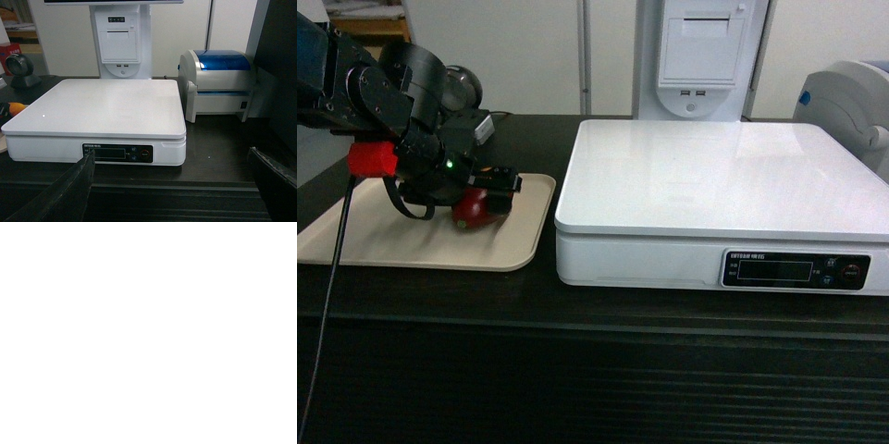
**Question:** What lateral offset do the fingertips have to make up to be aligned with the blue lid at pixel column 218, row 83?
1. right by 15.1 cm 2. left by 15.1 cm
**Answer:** 1

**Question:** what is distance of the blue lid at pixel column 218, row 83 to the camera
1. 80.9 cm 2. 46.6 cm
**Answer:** 2

